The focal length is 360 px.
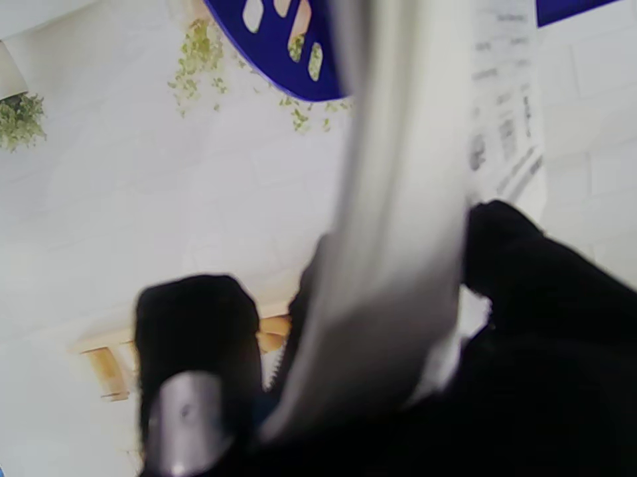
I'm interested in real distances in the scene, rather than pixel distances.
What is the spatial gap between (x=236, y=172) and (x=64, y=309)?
1.067 ft

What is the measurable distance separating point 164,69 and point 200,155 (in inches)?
3.61

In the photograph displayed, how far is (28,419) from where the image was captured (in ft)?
1.83

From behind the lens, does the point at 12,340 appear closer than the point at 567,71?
No

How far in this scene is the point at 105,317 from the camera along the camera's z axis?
499 millimetres

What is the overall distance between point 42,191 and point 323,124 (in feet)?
1.13

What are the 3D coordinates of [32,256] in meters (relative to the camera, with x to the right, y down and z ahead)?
(-0.374, 0.024, 0.467)

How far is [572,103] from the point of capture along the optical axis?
0.37 metres

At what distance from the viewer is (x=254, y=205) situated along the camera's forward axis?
16.74 inches

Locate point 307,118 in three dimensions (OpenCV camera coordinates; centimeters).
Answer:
(-1.2, -12.8, 38.6)

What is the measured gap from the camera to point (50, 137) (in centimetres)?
40.2

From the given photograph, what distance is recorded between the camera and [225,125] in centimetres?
39.1

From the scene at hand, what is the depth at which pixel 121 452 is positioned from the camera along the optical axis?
0.58 m

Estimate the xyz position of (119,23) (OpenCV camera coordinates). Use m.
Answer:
(-0.199, -0.215, 0.358)

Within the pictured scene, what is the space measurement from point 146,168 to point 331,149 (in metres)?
0.21

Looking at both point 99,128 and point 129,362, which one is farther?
point 129,362

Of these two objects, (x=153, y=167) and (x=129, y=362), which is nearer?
(x=153, y=167)

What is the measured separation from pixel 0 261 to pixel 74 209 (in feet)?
0.47

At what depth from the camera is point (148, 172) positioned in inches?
16.27

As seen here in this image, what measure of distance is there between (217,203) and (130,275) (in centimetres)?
16.3

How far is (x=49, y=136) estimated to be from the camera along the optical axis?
402mm
